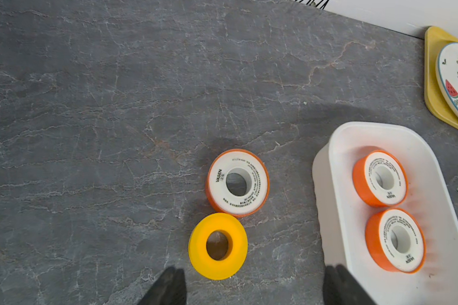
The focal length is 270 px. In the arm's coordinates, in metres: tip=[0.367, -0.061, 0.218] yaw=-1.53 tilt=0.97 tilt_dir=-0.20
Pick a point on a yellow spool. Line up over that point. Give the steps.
Yellow spool: at (218, 246)
Going straight down, the gripper lands at: (187, 270)
Error right in the picture ≈ 0.029 m
Error up in the picture ≈ 0.022 m
Picture right, in the arm's axes = (cos(yaw), sin(yaw)) = (cos(-1.53), sin(-1.53)) = (0.041, -0.999)
Picture up, in the arm's axes = (-sin(yaw), cos(yaw)) = (0.999, 0.041)
Move = error right · picture right + error up · picture up = 0.029 · (0.041, -0.999) + 0.022 · (0.999, 0.041) = (0.023, -0.028) m
Goal = tip + move = (0.367, -0.061) + (0.023, -0.028) = (0.390, -0.089) m
Length of the move = √(0.023² + (-0.028)²) = 0.036 m
Lined up before moving (within 0.02 m)? 0.036 ≥ 0.02, so no
